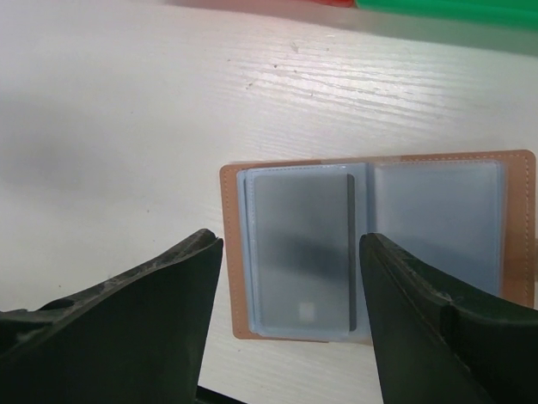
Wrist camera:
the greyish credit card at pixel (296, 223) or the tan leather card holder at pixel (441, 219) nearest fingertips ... the greyish credit card
